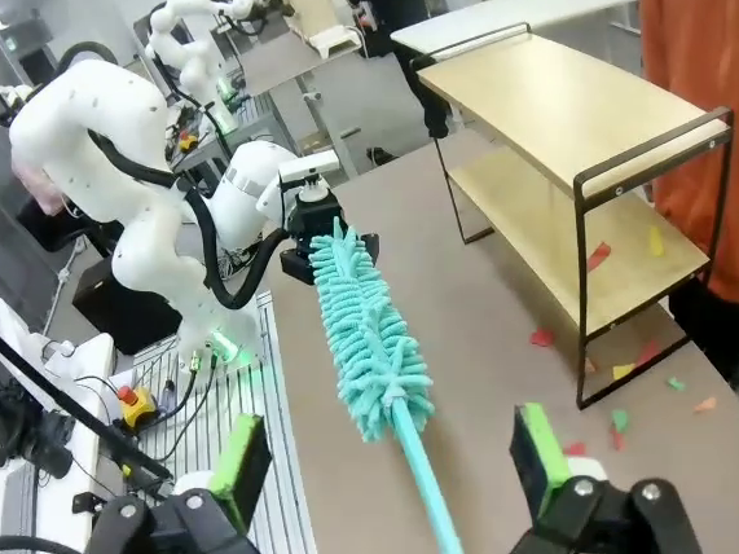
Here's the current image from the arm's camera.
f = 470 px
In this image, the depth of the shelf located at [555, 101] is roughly 0.460 meters.
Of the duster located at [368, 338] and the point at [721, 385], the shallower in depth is the duster located at [368, 338].
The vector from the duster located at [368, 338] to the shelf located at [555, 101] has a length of 0.327 meters.
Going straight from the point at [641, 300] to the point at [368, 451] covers 0.414 meters.
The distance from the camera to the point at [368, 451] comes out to 0.634 meters.
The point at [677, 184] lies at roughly 0.709 meters from the camera.
